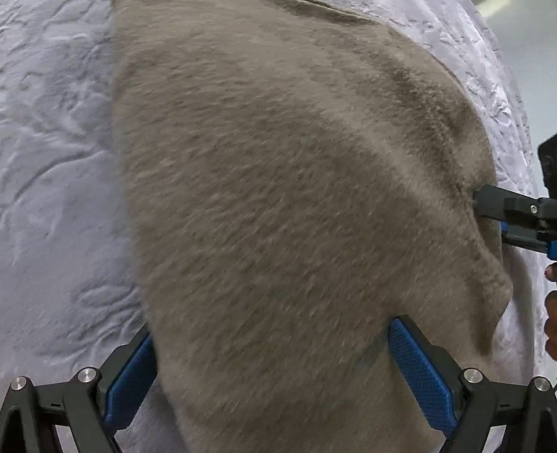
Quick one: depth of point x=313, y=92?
roughly 9.6 centimetres
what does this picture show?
a bunched-up taupe fuzzy cloth lies on a wrinkled grey fabric surface, with black and blue gripper fingers at the bottom corners and another gripper reaching in from the right.
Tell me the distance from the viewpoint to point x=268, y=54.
roughly 9.3 centimetres
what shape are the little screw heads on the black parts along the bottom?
round
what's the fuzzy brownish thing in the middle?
a piece of soft fabric, maybe a garment
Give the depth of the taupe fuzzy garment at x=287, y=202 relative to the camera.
roughly 8.1 centimetres
